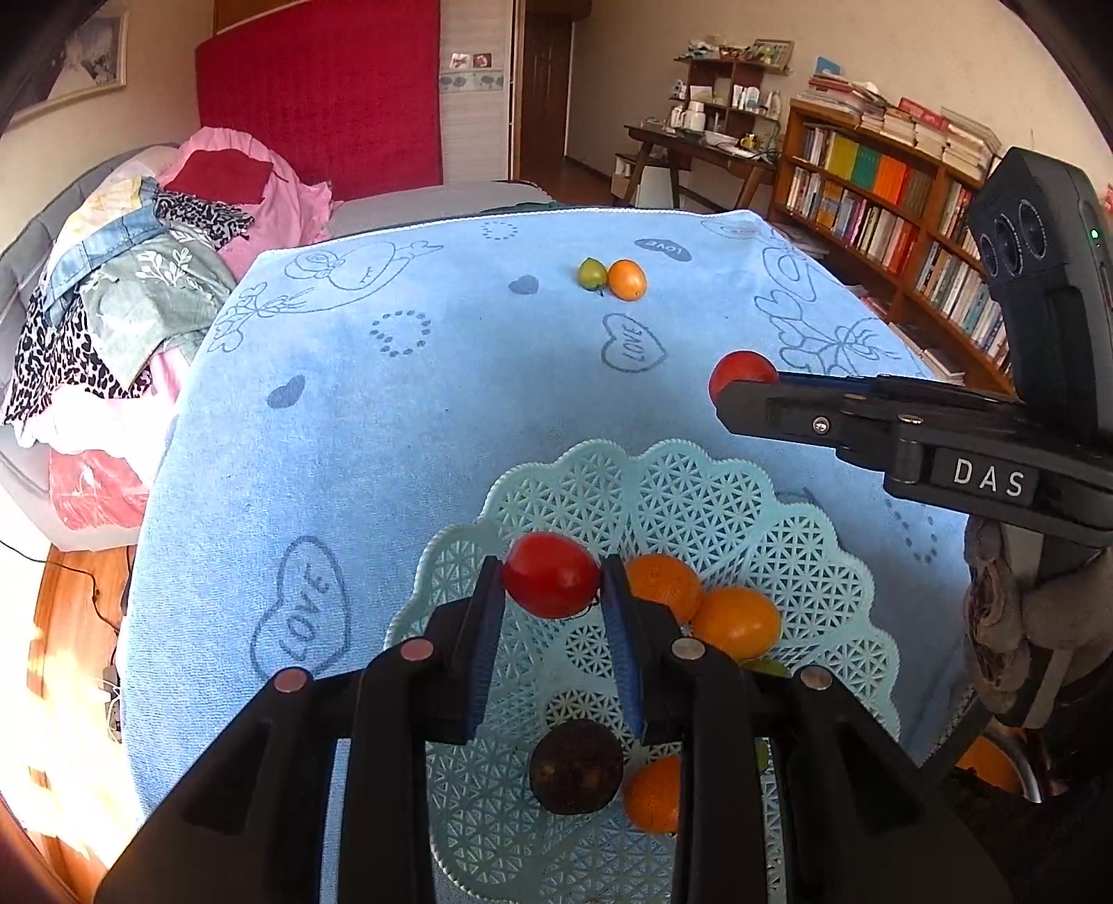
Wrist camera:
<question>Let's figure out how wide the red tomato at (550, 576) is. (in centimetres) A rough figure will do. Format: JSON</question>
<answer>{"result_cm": 3}</answer>
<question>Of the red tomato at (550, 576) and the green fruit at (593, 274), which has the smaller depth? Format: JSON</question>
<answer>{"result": "red tomato"}</answer>
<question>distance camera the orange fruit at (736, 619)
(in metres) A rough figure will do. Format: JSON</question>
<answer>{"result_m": 0.17}</answer>
